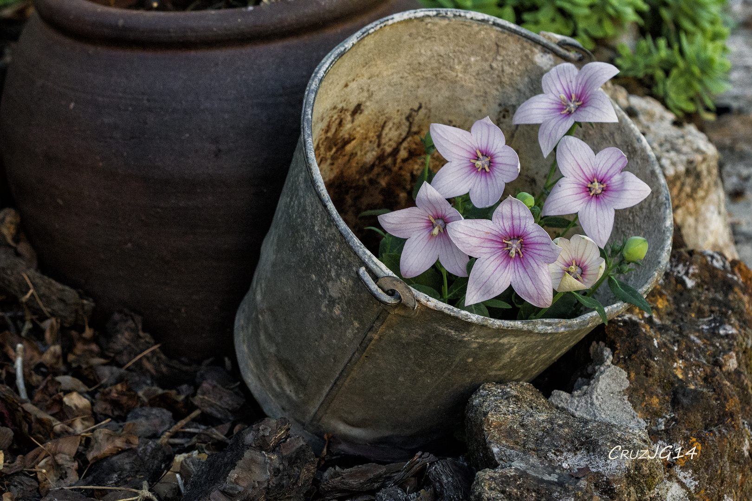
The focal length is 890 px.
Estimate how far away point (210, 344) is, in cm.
74.4
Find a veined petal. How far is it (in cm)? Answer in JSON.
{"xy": [406, 222], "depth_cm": 52.4}
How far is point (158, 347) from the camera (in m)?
0.74
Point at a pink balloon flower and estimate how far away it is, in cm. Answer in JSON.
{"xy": [507, 254], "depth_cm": 50.7}
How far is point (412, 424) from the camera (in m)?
0.61
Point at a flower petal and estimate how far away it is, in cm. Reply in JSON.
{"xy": [476, 236], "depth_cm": 50.3}
